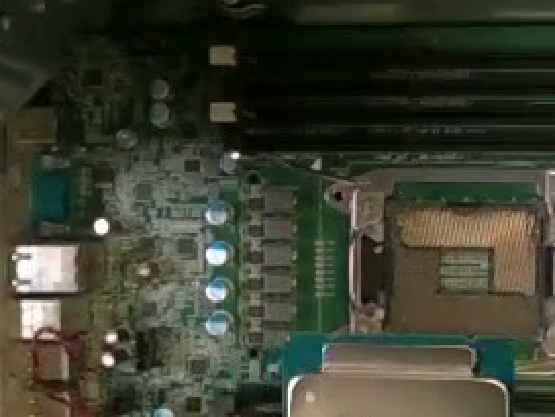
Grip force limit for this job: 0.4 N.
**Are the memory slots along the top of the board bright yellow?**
No, the memory slots along the top are black.

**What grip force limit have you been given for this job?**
0.4 N

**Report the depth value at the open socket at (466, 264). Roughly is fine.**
29 cm

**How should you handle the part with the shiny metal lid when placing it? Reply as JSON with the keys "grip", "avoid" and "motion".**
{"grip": "hold it lightly by its edges", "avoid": "touching the contacts on its underside", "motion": "keep it level, align it and lower it straight down without forcing it"}

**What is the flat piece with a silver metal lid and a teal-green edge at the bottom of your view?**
It is a computer processor (CPU).

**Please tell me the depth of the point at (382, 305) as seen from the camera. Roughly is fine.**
30 cm

